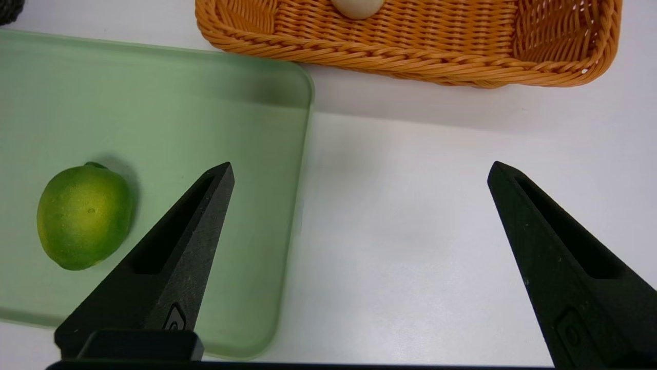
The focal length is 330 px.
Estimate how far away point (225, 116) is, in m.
0.319
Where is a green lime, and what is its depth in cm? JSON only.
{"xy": [84, 215], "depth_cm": 24.9}
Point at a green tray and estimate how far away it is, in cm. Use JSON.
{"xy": [205, 102], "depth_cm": 32.2}
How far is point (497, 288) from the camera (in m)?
0.288
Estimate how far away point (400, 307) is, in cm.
28.8
